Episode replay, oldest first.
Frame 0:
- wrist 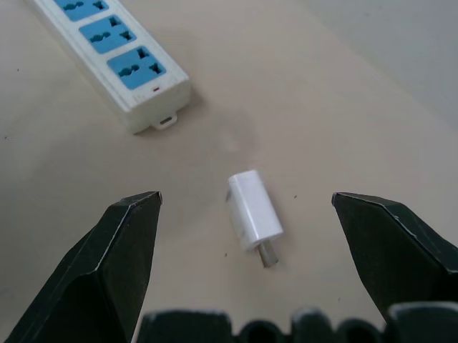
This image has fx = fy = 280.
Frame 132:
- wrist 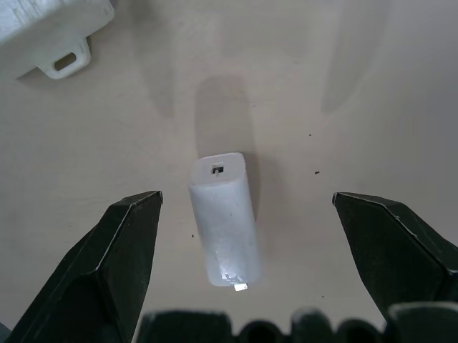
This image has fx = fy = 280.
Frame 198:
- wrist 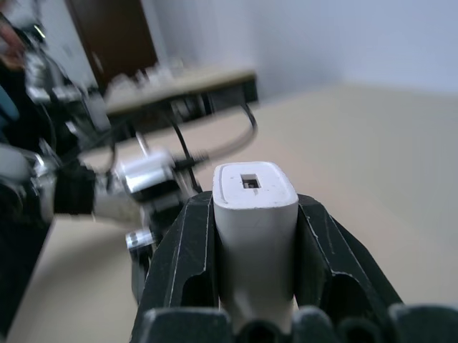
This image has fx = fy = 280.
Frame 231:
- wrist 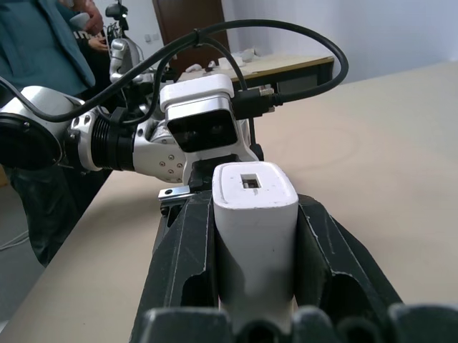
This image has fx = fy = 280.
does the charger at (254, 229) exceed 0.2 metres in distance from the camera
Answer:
no
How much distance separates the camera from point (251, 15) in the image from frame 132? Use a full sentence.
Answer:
Seen from the camera, point (251, 15) in the image from frame 132 lies at a depth of 0.118 metres.
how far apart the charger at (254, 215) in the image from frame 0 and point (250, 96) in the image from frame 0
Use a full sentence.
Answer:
The charger at (254, 215) in the image from frame 0 and point (250, 96) in the image from frame 0 are 0.119 metres apart.
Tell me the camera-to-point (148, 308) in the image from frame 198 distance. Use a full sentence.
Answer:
Looking through the camera, point (148, 308) in the image from frame 198 is about 0.055 metres away.
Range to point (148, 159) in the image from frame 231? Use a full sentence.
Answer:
The estimated depth of point (148, 159) in the image from frame 231 from the camera is 0.269 metres.
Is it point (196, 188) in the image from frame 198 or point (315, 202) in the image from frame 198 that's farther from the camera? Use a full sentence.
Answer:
Between point (196, 188) in the image from frame 198 and point (315, 202) in the image from frame 198, the more distant from the lens is point (196, 188) in the image from frame 198.
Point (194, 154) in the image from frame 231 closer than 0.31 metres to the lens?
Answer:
yes
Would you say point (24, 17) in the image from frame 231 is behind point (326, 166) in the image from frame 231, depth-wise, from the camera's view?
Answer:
yes
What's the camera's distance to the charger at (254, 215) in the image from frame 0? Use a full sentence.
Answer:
The charger at (254, 215) in the image from frame 0 sits 0.175 metres from the camera.
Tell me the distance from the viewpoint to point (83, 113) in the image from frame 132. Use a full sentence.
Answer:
The distance between the lens and point (83, 113) in the image from frame 132 is 0.132 metres.
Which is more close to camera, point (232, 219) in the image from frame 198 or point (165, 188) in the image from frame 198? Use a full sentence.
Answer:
For point (232, 219) in the image from frame 198 versus point (165, 188) in the image from frame 198, closer to the camera is point (232, 219) in the image from frame 198.
